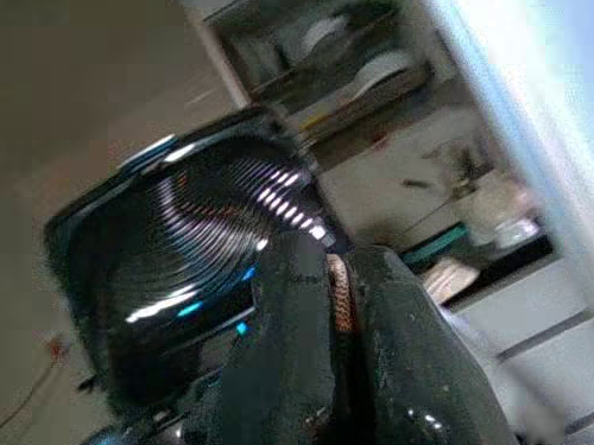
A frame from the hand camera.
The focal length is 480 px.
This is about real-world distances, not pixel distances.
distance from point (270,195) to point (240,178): 5.9 cm
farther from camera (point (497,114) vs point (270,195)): Point (270,195)
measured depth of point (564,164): 28.5 cm
